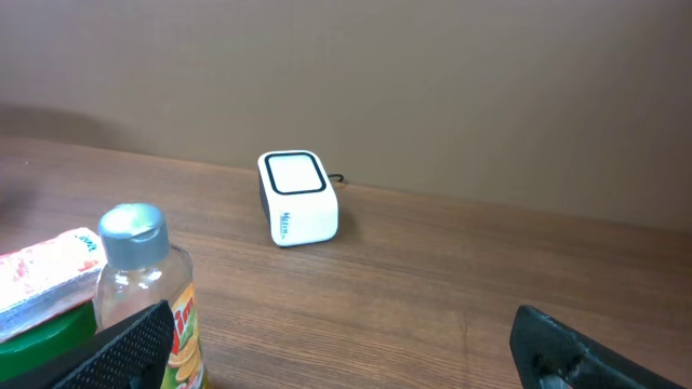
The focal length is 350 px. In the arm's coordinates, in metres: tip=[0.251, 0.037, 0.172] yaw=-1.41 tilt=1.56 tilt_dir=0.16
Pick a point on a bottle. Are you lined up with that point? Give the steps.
Bottle: pixel (145, 277)
Going straight down, the gripper lands: below the picture
Gap right in the picture: about -0.101 m
Gap up in the picture: about 0.077 m
Picture right, in the arm's axes = (cos(yaw), sin(yaw)) = (cos(-1.41), sin(-1.41)) = (0.160, -0.987)
Picture up, in the arm's axes = (-sin(yaw), cos(yaw)) = (0.987, 0.160)
Move = gap right * picture right + gap up * picture up = -0.101 * (0.160, -0.987) + 0.077 * (0.987, 0.160) = (0.060, 0.112) m
Target = tip + move = (0.251, 0.037) + (0.060, 0.112) = (0.311, 0.149) m
Length of the move = sqrt(0.060^2 + 0.112^2) = 0.127 m
Lined up (within 0.02 m)? 0.127 >= 0.02, so no
